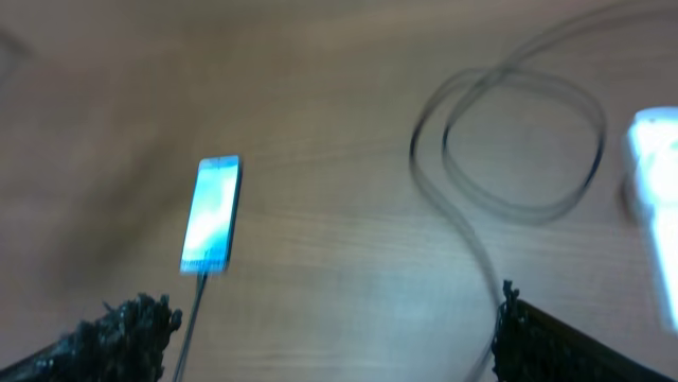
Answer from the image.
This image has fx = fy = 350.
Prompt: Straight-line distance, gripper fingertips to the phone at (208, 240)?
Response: About 430 mm from the phone at (208, 240).

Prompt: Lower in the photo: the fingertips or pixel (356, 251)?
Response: In the photo, the fingertips appear lower than pixel (356, 251).

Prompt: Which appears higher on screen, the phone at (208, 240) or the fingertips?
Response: The phone at (208, 240) is higher in the picture.

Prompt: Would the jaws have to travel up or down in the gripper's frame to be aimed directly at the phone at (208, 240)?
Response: The gripper should go down.

